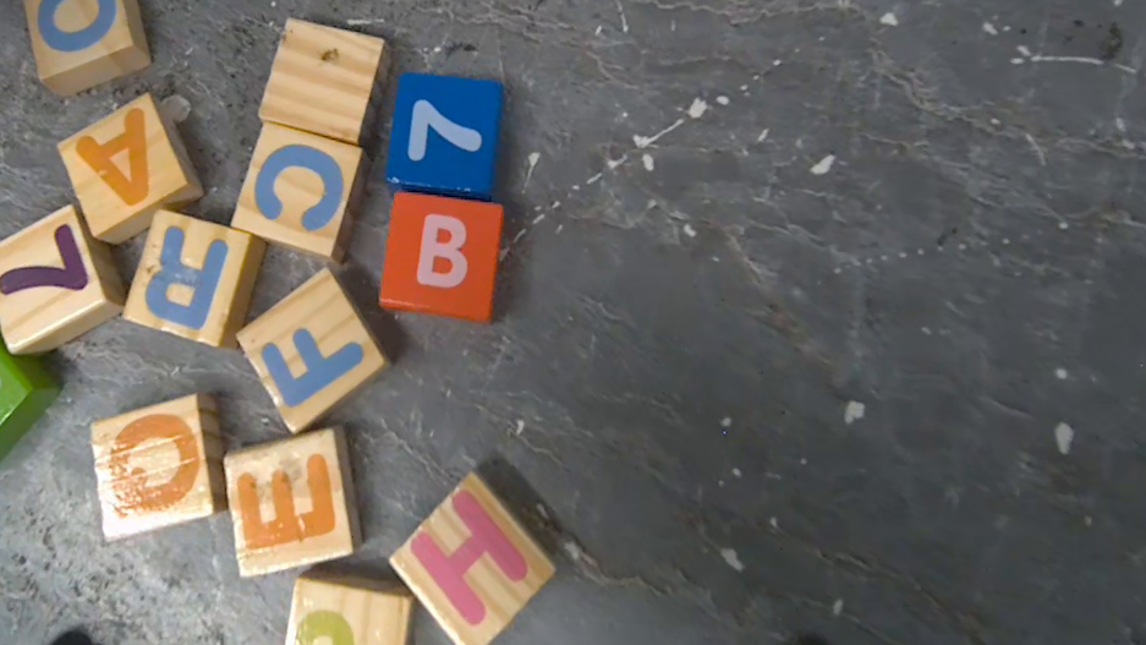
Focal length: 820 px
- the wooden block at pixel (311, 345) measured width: 30 millimetres
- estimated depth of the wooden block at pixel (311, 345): 216 millimetres
